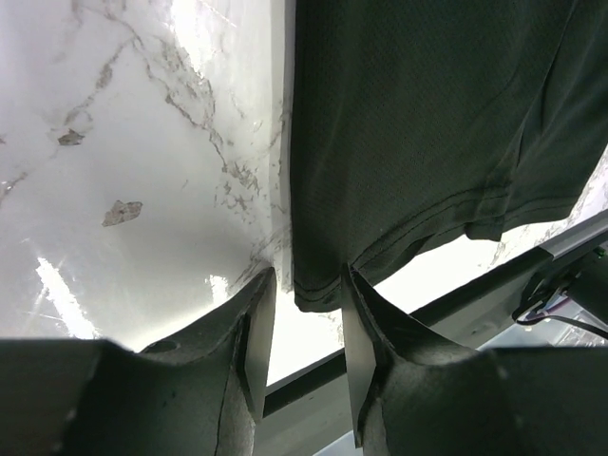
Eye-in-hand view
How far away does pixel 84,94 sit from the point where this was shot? 8.0 centimetres
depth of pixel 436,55 12.4 centimetres
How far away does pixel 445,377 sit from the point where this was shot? 4.2 centimetres
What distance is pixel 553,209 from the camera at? 24.5 centimetres
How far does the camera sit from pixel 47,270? 9.9 centimetres
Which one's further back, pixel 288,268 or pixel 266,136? pixel 288,268
